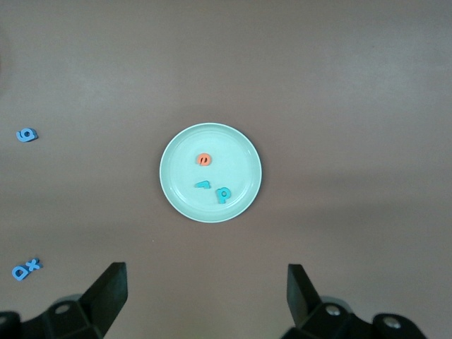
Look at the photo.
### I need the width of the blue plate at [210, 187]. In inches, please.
Roughly 7.8 in

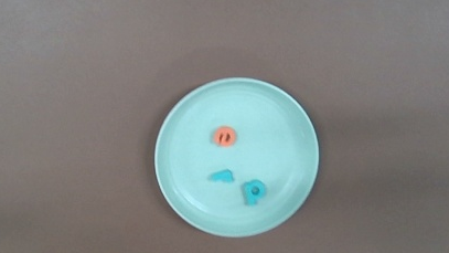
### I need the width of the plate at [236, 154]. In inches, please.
Roughly 7.8 in

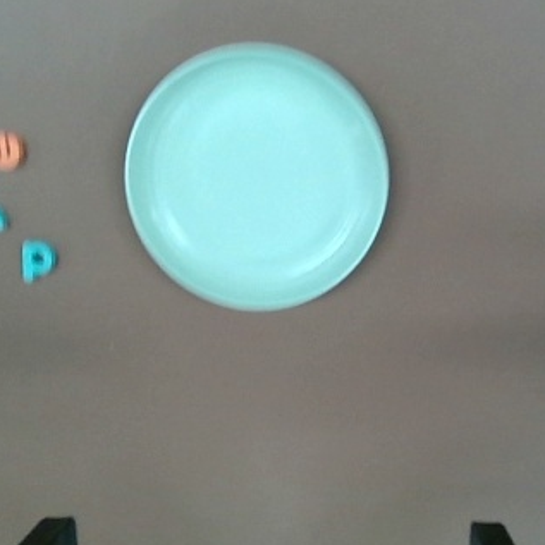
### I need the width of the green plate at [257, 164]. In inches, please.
Roughly 7.8 in

